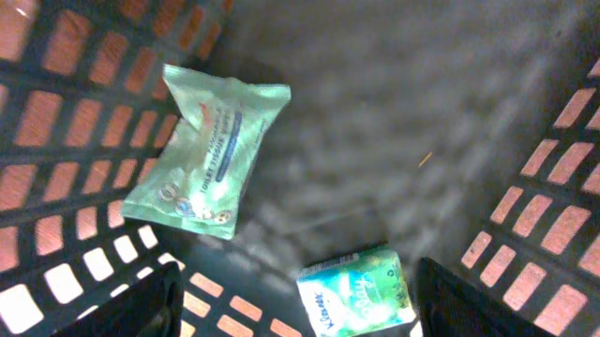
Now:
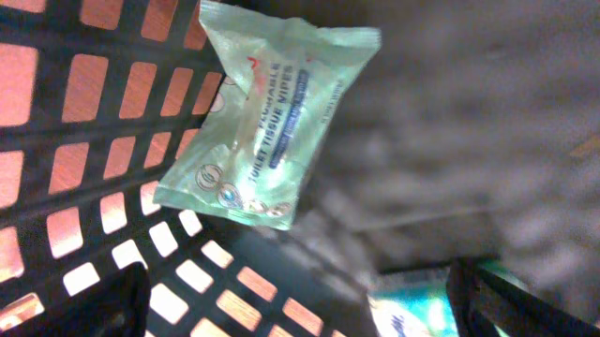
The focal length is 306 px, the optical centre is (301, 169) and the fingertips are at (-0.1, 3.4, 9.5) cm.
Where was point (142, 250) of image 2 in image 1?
[109, 256]
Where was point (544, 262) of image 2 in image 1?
[413, 242]
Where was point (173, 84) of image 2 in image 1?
[141, 123]
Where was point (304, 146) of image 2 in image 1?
[241, 165]
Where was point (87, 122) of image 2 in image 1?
[81, 146]
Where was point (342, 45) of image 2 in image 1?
[265, 96]
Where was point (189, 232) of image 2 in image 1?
[147, 245]
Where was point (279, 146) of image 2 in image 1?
[223, 165]
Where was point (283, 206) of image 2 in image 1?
[227, 213]
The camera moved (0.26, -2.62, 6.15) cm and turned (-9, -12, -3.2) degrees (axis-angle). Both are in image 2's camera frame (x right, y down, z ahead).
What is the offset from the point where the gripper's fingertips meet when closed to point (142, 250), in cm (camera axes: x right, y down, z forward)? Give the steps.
Same point in image 1: (109, 256)
Lens distortion: small
Without the rotation = (109, 256) rotated by (9, 12, 3.2) degrees = (190, 192)
Disparity in y = 192 − 250 = -58 px
Pixels from centre = 192 − 169 = 23 px
Depth = (focal length × move down − pixels from centre × move ahead) / disparity = (306 × (-2.62) − 23 × 6.15) / (-58) = (-801.72 − 141.45) / (-58) = -943.17 / (-58) = 16.3 cm
Right of the camera = (x − centre x) × depth / focal length = (142 − 301) × 16.3 / 306 = -8.5 cm
Down from the camera = (y − centre y) × depth / focal length = (250 − 169) × 16.3 / 306 = 4.3 cm
Offset = (right, down, depth) − fingertips = (-8.5, 4.3, 16.3) − (-0.1, 3.4, 9.5) = (-8.4, 0.9, 6.8) cm
Would closing now pinch that exact spot? no
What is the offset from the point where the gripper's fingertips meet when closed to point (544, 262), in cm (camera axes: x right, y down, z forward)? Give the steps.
Same point in image 1: (413, 242)
Lens distortion: small
Without the rotation = (413, 242) rotated by (9, 12, 3.2) degrees = (485, 206)
Disparity in x = 485 − 544 = -59 px
Pixels from centre = 485 − 301 = 184 px
Depth = (focal length × move right − pixels from centre × move ahead) / disparity = (306 × 0.26 − 184 × 6.15) / (-59) = (79.56 − 1131.6) / (-59) = -1052.04 / (-59) = 17.8 cm
Right of the camera ≈ 14.4 cm
Down from the camera ≈ 5.5 cm
Offset = (right, down, depth) − fingertips = (14.4, 5.5, 17.8) − (-0.1, 3.4, 9.5) = (14.5, 2.1, 8.3) cm
Would closing now pinch that exact spot? no
